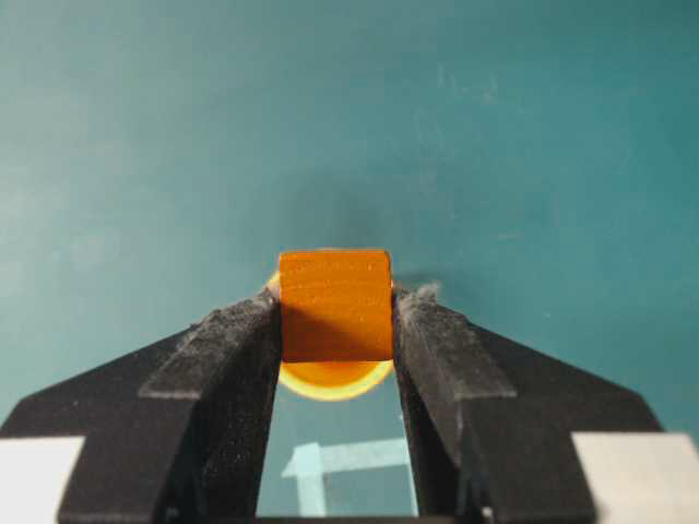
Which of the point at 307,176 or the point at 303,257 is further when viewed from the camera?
the point at 307,176

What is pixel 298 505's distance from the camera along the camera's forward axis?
0.320 m

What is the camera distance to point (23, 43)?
32.8cm

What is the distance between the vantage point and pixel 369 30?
32.5 centimetres

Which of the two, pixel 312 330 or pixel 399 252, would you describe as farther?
pixel 399 252

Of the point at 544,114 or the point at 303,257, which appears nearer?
the point at 303,257

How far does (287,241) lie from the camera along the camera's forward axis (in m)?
0.324

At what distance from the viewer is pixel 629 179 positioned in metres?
0.322

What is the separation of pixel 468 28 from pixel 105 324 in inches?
8.44

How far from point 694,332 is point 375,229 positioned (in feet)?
0.496

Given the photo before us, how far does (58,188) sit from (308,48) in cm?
13.2

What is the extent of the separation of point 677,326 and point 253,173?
0.671 feet

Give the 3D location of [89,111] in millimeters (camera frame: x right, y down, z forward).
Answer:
(-118, -74, 327)

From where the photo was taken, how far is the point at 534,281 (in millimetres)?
322

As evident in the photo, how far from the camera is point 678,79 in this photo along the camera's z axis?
0.322 m

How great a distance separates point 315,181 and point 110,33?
0.384ft

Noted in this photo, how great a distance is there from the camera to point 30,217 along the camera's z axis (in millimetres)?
327

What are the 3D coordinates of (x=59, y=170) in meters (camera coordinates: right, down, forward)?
(-0.132, -0.047, 0.327)

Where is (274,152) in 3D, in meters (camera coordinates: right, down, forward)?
(-0.032, -0.055, 0.325)

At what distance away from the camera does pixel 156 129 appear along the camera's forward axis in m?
0.326

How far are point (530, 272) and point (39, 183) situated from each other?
228 millimetres
